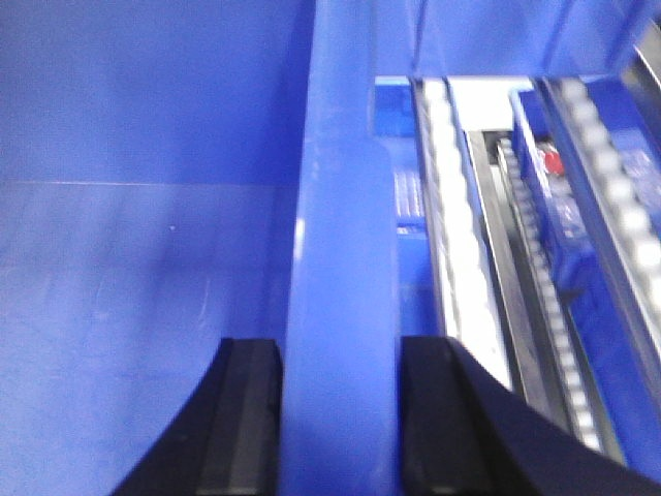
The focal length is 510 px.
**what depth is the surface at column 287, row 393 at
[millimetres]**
About 96 millimetres.

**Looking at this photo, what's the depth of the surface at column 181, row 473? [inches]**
About 2.9 inches.

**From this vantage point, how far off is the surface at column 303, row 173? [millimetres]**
About 121 millimetres.

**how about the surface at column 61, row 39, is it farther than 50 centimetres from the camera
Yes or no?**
No.

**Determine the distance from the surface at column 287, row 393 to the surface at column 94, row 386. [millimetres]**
About 199 millimetres.

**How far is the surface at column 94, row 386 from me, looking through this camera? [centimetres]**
About 25.7 centimetres.

